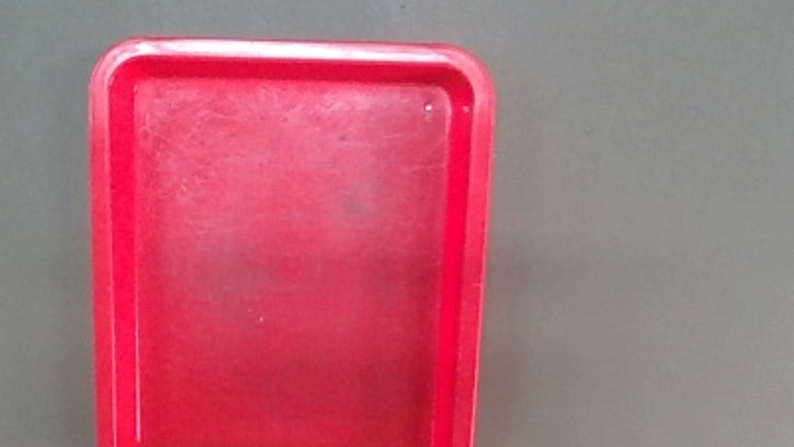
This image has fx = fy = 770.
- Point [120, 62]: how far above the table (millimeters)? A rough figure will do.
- around 31 millimeters
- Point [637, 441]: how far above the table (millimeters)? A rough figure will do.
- around 0 millimeters
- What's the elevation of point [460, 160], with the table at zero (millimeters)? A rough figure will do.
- around 15 millimeters
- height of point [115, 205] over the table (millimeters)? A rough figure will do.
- around 25 millimeters
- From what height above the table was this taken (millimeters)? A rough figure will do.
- around 534 millimeters
